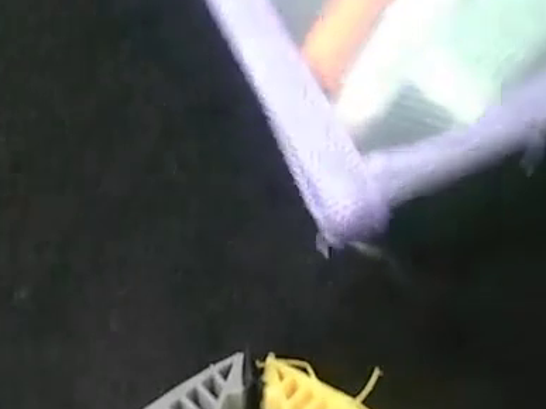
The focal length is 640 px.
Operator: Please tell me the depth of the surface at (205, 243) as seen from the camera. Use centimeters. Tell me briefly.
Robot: Looking through the camera, the surface at (205, 243) is about 15.2cm away.
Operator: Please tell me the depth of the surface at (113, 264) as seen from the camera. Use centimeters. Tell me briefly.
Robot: Looking through the camera, the surface at (113, 264) is about 15.3cm away.
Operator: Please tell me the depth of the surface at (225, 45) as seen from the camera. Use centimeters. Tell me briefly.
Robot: Looking through the camera, the surface at (225, 45) is about 16.2cm away.
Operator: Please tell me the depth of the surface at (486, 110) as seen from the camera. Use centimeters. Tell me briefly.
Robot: Looking through the camera, the surface at (486, 110) is about 15.2cm away.
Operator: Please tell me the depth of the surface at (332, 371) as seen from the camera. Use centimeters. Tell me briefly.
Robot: Looking through the camera, the surface at (332, 371) is about 14.5cm away.
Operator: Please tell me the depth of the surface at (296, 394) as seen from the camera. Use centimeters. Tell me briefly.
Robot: Looking through the camera, the surface at (296, 394) is about 11.7cm away.
